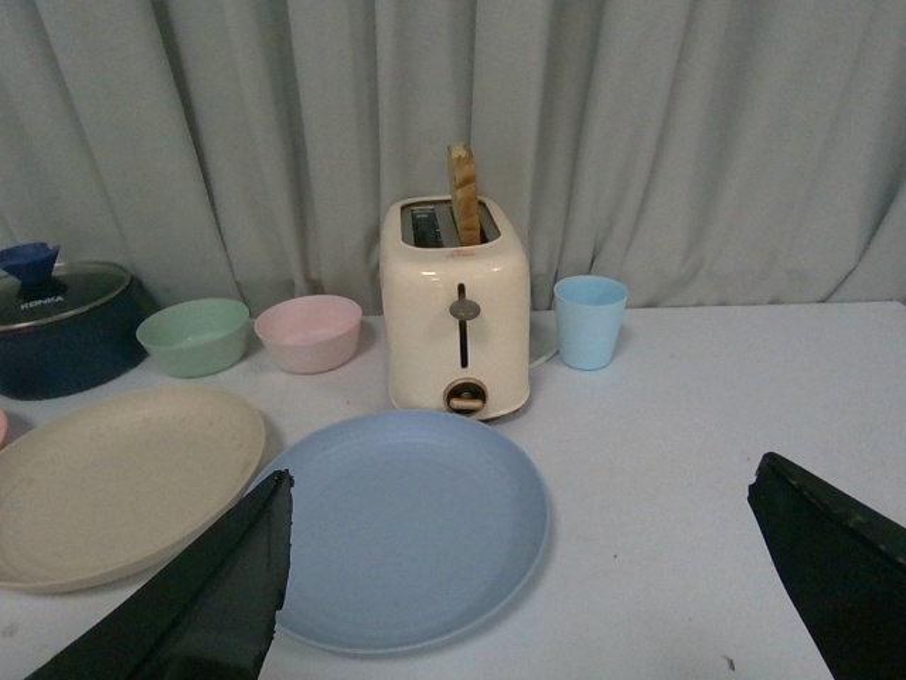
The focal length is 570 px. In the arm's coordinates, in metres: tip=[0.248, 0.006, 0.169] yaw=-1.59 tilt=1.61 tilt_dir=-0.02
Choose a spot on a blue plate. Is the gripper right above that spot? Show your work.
Blue plate: pixel (419, 506)
Going straight down, the gripper lands: below the image
Error right in the image ≈ -0.044 m
Error up in the image ≈ 0.255 m
Image right, in the arm's axes = (cos(yaw), sin(yaw)) = (cos(-1.59), sin(-1.59)) = (-0.019, -1.000)
Image up, in the arm's axes = (-sin(yaw), cos(yaw)) = (1.000, -0.019)
Move = error right × image right + error up × image up = -0.044 × (-0.019, -1.000) + 0.255 × (1.000, -0.019) = (0.256, 0.039) m
Target = tip + move = (0.248, 0.006) + (0.256, 0.039) = (0.504, 0.045) m
Length of the move = √(0.256² + 0.039²) = 0.259 m
Lined up (within 0.02 m)? 0.259 ≥ 0.02, so no
